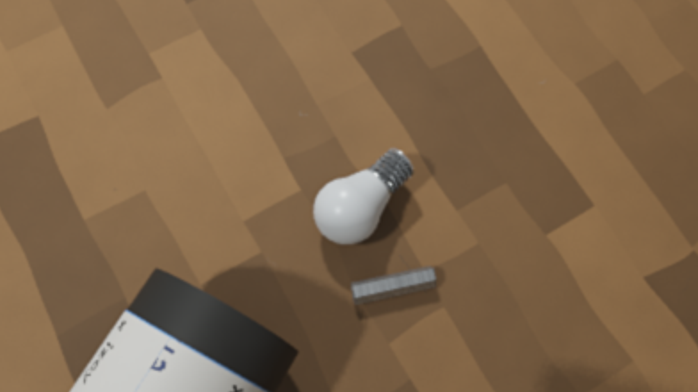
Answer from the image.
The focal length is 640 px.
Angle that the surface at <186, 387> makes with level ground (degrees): 15
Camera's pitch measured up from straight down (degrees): 19
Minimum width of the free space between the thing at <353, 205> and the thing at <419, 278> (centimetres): 1.4
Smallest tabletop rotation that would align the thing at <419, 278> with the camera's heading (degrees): 74
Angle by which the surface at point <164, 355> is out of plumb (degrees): 84
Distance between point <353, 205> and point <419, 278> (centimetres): 3.7
